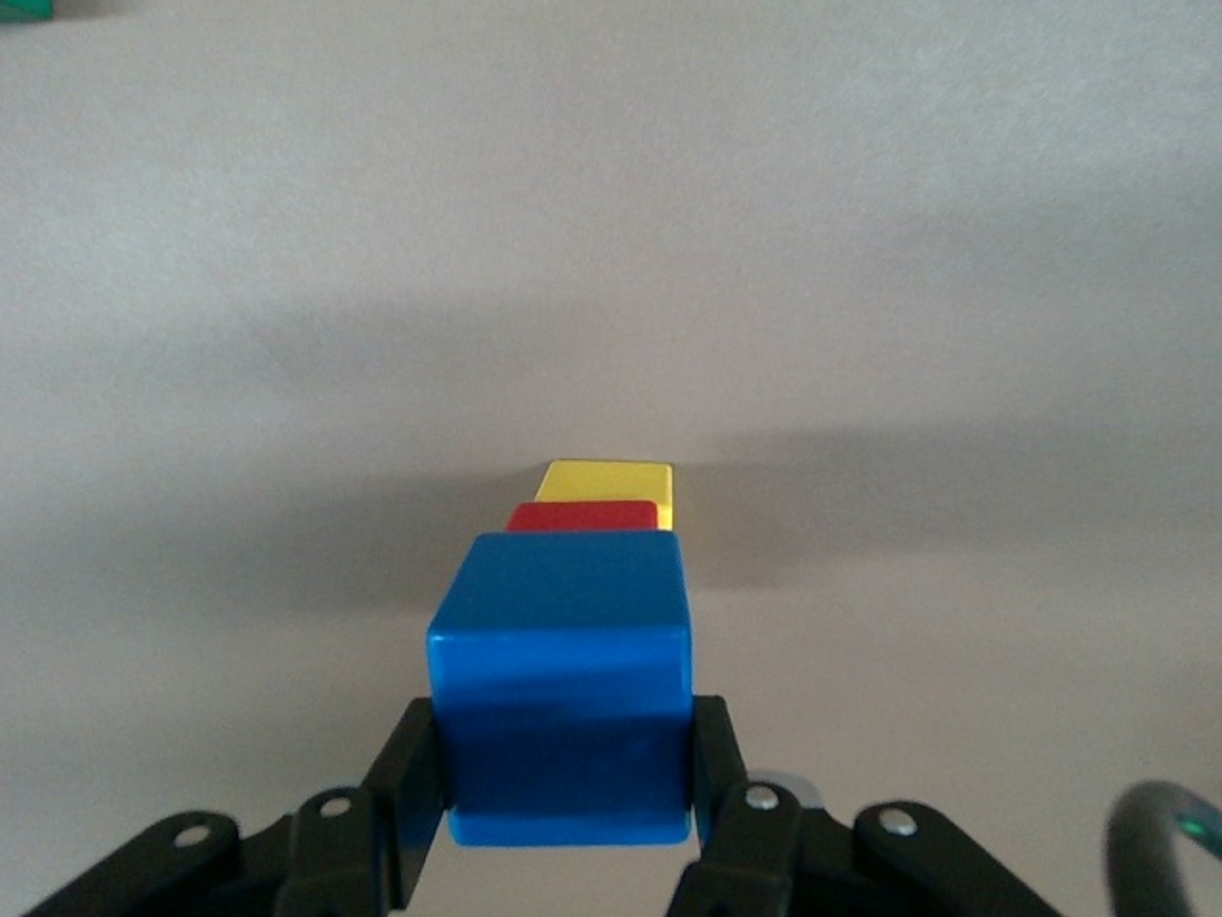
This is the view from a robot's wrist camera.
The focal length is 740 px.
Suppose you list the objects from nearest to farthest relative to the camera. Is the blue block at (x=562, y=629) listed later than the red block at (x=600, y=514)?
no
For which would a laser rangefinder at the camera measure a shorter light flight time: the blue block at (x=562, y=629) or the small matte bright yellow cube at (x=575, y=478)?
the blue block
